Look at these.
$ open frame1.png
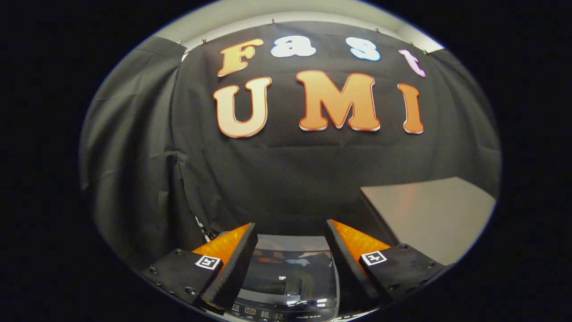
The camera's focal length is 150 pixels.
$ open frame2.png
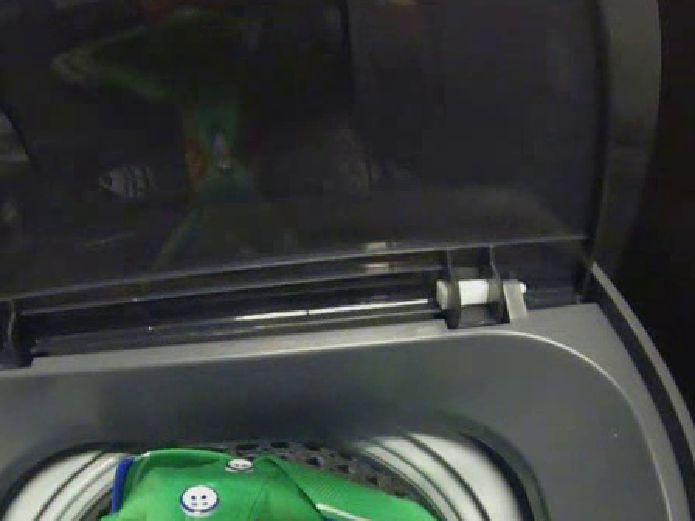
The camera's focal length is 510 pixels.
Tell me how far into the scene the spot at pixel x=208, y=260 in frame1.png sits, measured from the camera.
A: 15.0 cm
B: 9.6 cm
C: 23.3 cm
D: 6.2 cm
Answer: D
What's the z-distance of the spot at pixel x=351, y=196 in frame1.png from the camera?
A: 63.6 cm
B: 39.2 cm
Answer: A
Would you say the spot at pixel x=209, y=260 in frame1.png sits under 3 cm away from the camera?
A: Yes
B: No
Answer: B
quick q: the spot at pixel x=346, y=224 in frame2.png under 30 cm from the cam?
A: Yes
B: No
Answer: A
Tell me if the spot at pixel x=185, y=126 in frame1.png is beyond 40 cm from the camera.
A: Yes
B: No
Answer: A
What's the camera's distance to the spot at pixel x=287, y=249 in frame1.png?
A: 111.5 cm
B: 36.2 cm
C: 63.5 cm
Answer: B
